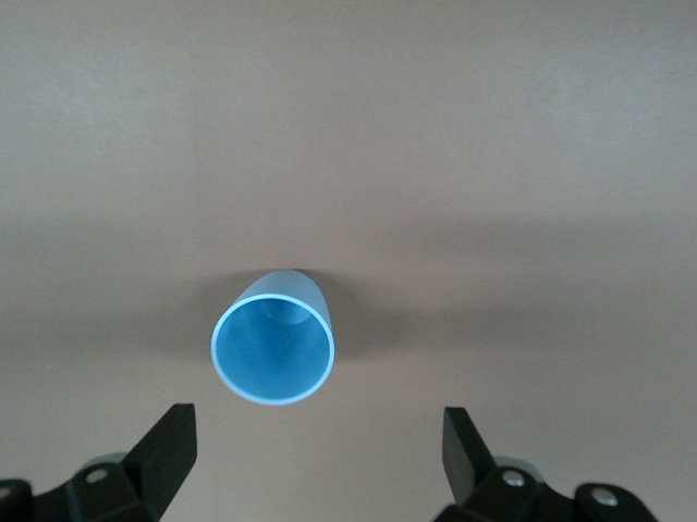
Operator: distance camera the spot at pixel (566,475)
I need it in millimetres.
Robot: 430
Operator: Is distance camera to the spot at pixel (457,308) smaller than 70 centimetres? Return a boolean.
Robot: True
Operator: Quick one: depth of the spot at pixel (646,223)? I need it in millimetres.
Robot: 370
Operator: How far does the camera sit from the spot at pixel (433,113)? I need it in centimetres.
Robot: 33.9
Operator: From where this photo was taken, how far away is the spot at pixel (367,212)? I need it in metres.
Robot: 0.356
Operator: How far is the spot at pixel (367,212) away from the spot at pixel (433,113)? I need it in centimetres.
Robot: 9.6
